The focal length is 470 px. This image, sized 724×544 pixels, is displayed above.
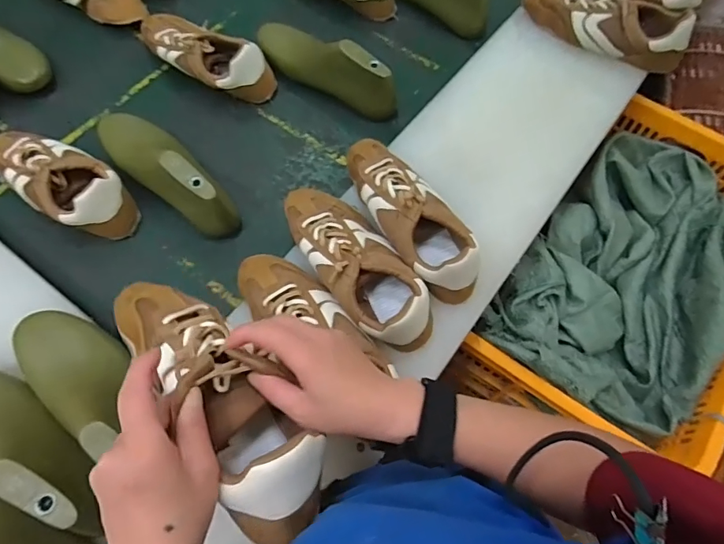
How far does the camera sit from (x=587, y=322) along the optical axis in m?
0.760

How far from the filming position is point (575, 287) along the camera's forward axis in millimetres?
751

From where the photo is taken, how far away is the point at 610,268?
81.3cm

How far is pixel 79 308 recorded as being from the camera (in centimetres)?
60.4

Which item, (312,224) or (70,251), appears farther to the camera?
(70,251)

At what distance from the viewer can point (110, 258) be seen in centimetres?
64.6

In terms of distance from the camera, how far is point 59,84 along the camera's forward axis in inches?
30.98

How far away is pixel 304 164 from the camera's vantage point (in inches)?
28.44

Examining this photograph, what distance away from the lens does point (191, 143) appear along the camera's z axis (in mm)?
719

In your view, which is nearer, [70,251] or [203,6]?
[70,251]

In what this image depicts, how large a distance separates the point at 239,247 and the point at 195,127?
223mm

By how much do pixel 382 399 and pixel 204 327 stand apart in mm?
161

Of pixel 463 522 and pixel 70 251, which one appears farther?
pixel 70 251

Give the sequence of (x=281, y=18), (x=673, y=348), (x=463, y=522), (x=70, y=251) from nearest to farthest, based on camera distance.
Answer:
(x=463, y=522) → (x=70, y=251) → (x=673, y=348) → (x=281, y=18)

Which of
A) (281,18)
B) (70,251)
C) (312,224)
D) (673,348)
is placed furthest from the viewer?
(281,18)

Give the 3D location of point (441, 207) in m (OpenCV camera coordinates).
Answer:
(0.098, -0.080, 0.573)

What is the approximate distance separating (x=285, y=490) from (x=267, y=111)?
62.5cm

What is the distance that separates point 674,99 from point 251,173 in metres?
0.895

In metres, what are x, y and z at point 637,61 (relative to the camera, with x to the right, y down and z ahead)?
(0.437, -0.334, 0.728)

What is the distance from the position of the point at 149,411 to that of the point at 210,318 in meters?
0.126

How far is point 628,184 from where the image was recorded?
2.773 feet

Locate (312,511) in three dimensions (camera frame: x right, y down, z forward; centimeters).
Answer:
(-3.5, 16.9, 33.0)

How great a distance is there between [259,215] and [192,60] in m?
0.278
